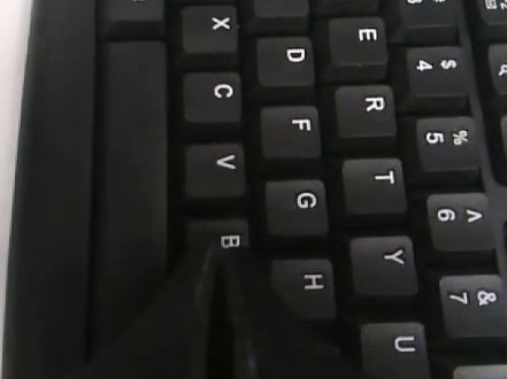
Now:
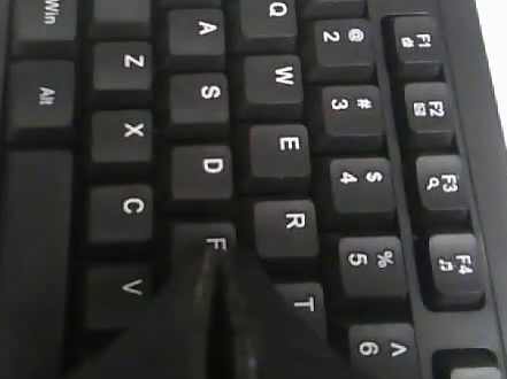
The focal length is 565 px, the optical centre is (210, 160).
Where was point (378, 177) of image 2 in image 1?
[452, 65]
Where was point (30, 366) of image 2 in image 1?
[137, 228]
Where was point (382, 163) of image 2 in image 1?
[455, 52]
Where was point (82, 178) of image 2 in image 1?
[174, 67]
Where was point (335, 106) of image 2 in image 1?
[410, 0]
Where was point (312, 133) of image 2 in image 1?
[387, 27]
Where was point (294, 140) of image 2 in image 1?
[372, 32]
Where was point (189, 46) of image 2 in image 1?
out of view
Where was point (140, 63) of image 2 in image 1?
out of view
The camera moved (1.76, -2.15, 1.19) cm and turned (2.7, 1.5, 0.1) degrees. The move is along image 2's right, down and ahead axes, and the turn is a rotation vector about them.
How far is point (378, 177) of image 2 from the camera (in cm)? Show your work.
Match in image 1: (452, 65)
Lens distortion: small
Corrected for the turn = (452, 65) rotated by (-2.7, -1.5, -0.1) degrees = (433, 93)
Parallax in y = 93 - 177 = -84 px
Pixels from centre = 93 - 160 = -67 px
Depth = (focal length * move down - pixels from centre * move ahead) / parallax = (565 * (-2.15) - (-67) * 1.19) / (-84) = (-1214.75 - (-79.73)) / (-84) = -1135.02 / (-84) = 13.5 cm
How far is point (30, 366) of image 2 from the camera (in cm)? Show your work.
Match in image 1: (137, 228)
Lens distortion: small
Corrected for the turn = (137, 228) rotated by (-2.7, -1.5, -0.1) degrees = (121, 256)
Parallax in y = 256 - 366 = -110 px
Pixels from centre = 256 - 160 = 96 px
Depth = (focal length * move down - pixels from centre * move ahead) / parallax = (565 * (-2.15) - 96 * 1.19) / (-110) = (-1214.75 - 114.24) / (-110) = -1328.99 / (-110) = 12.1 cm
